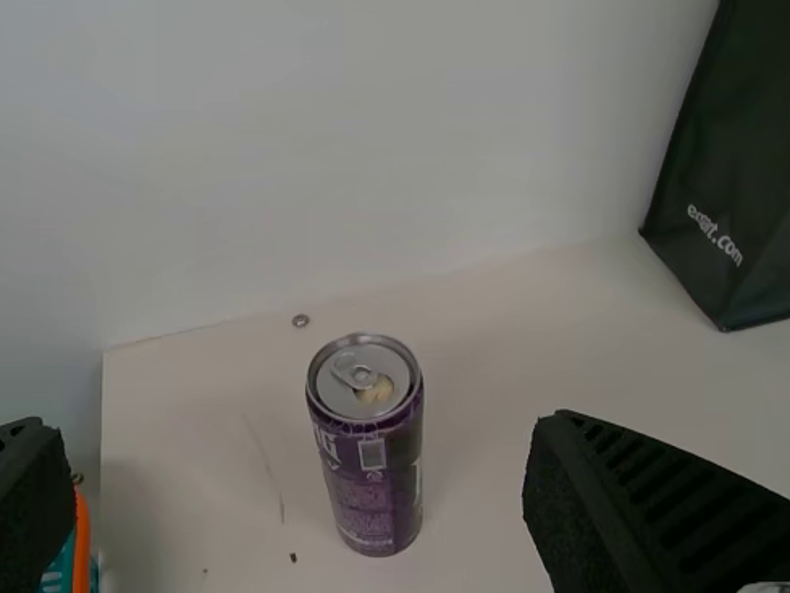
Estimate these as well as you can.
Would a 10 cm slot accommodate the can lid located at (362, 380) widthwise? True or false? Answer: true
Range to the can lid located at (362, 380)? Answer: about 29.9 cm
